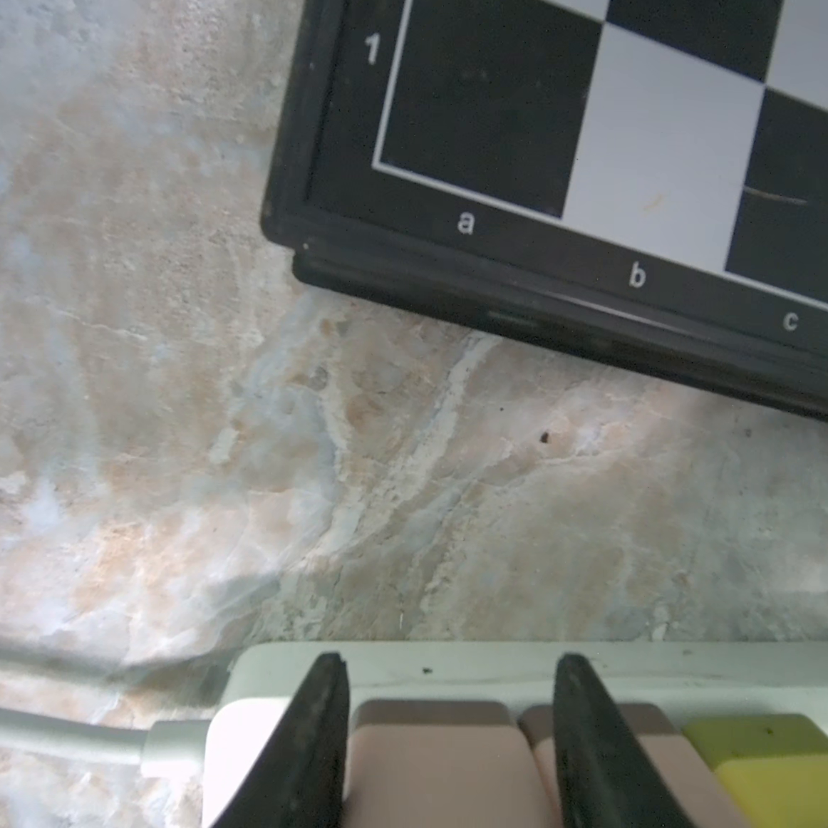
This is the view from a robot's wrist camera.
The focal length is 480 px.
**Question:** For the next grasp on the black-and-white chessboard at pixel (733, 121), shift left or shift right?
**Answer:** Right.

**Question:** Advance the TCP 2.5cm along its approach direction: would it remain short of the black-and-white chessboard at pixel (733, 121)? (yes/no)
**Answer:** Yes.

**Question:** As seen by the hand camera, should the hand move up or down to line up on the black-and-white chessboard at pixel (733, 121)?
**Answer:** Up.

